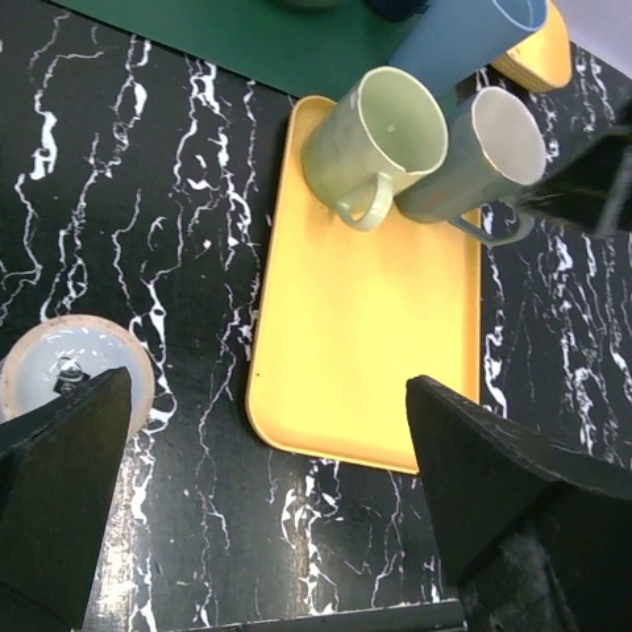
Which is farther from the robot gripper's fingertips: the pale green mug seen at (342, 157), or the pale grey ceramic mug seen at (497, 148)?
the pale grey ceramic mug
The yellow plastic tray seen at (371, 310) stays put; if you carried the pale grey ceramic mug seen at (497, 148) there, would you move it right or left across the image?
left
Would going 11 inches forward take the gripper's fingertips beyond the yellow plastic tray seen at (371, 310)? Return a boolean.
true
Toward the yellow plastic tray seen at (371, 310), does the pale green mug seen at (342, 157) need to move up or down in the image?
down
